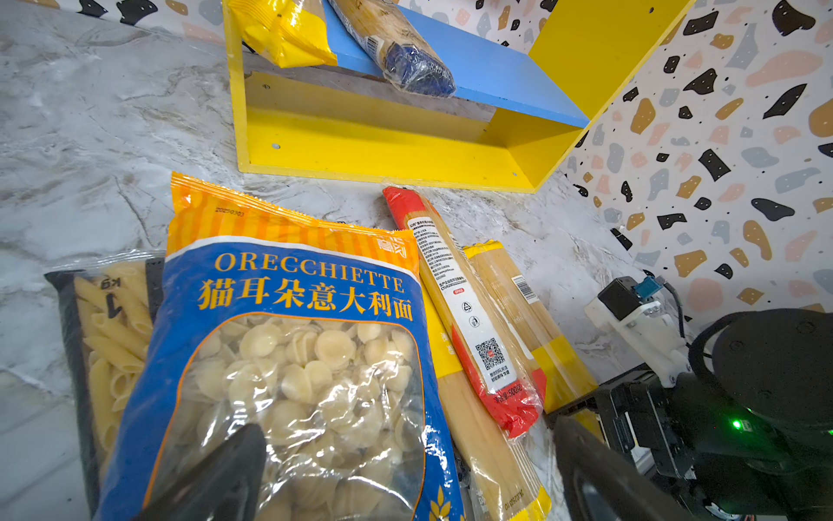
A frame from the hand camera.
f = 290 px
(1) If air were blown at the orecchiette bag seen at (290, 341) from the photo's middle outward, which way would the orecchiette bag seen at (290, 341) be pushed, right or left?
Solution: Left
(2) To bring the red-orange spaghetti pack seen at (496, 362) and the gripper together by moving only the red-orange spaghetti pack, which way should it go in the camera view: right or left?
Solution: Left
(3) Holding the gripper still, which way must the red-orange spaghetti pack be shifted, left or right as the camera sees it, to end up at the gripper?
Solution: Left
